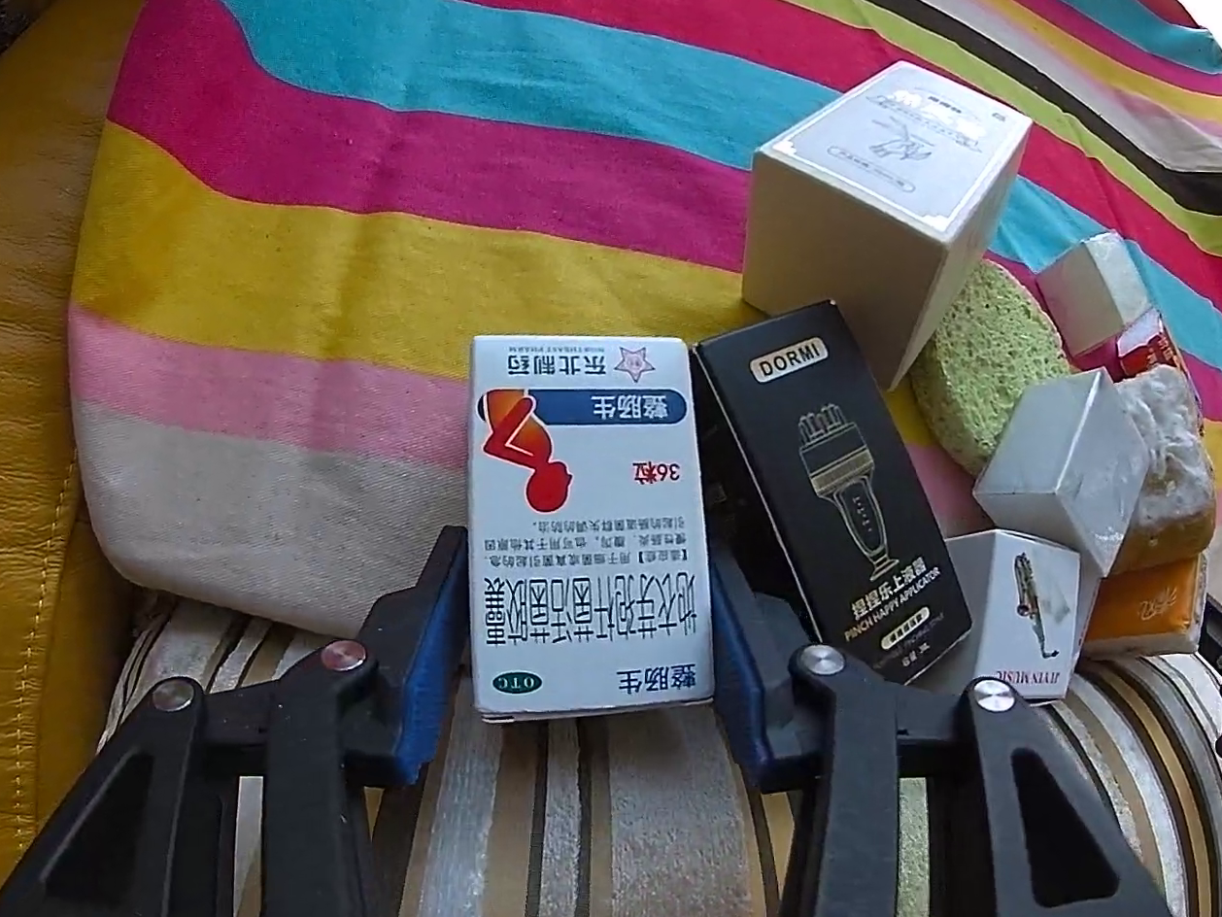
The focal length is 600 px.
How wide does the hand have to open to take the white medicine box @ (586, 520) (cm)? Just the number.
3.9

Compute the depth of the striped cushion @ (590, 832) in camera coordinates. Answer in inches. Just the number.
3.6

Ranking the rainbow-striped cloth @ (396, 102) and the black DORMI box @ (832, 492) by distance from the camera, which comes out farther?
rainbow-striped cloth

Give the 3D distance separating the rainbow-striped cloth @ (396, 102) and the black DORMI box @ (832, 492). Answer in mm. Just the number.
164

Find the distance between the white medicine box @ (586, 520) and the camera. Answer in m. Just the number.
0.095

